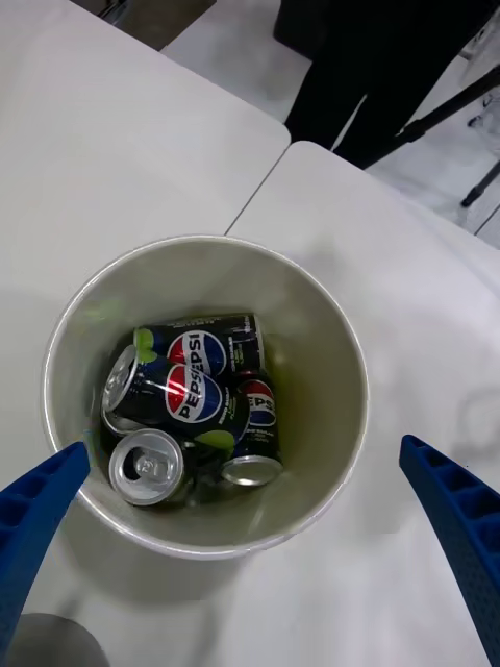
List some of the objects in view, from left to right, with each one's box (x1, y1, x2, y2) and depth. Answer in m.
white bucket: [43, 237, 368, 560], 0.331 m
black pepsi can: [102, 345, 249, 452], 0.289 m
black pepsi can: [133, 314, 265, 377], 0.335 m
black pepsi can: [222, 372, 282, 487], 0.317 m
black tripod: [357, 65, 500, 207], 1.193 m

